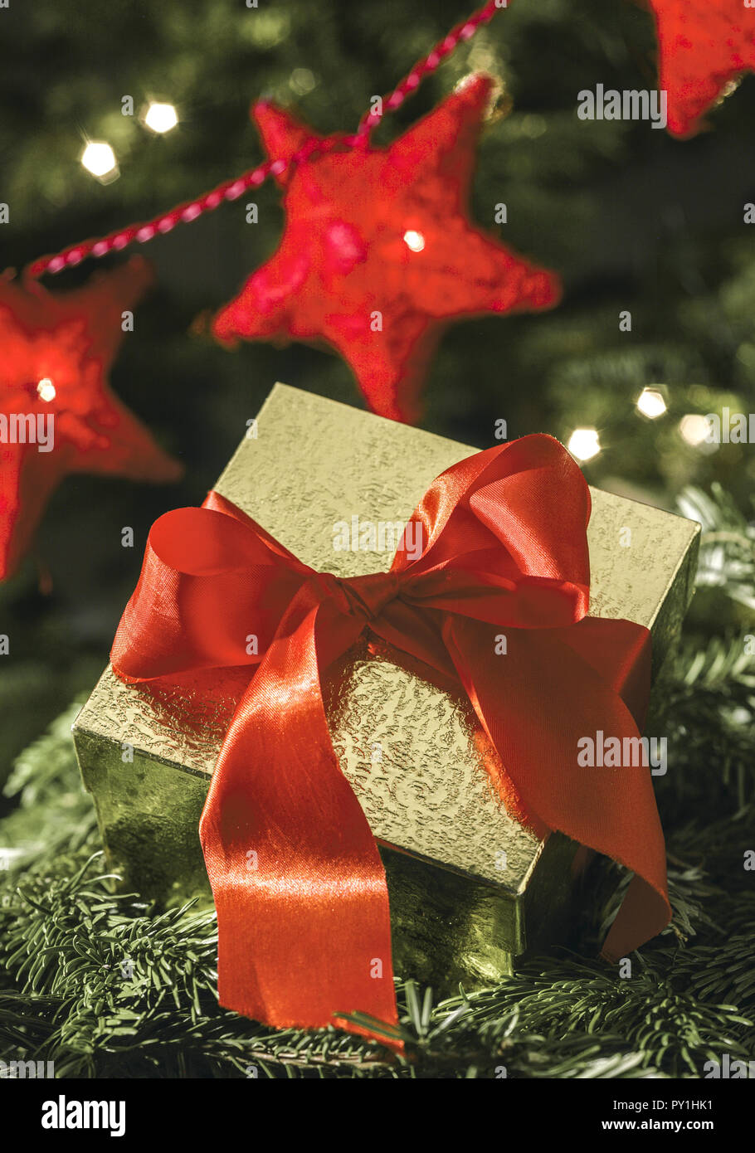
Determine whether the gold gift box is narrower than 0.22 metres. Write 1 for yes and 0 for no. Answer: 1
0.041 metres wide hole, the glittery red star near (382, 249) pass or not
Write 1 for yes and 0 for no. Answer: 0
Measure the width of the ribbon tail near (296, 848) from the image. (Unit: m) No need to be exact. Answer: 0.03 metres
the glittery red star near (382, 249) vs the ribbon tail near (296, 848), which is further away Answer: the glittery red star
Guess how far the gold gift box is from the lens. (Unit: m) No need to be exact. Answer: 0.36 metres
